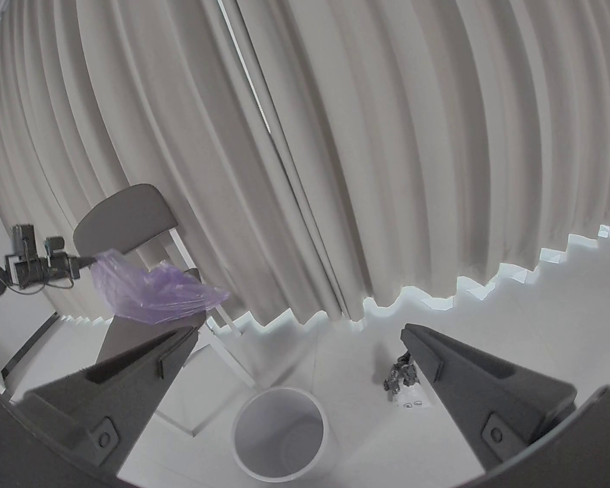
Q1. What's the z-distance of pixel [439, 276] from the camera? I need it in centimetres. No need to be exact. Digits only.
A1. 74

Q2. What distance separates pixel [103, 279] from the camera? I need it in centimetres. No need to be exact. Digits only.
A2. 42

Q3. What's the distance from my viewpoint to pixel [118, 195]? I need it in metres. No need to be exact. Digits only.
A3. 0.62

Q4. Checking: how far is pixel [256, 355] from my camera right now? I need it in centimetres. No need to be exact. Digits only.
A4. 91

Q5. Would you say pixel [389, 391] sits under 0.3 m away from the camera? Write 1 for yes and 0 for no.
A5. 0

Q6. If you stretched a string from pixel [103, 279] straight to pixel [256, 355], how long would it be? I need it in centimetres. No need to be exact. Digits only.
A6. 68

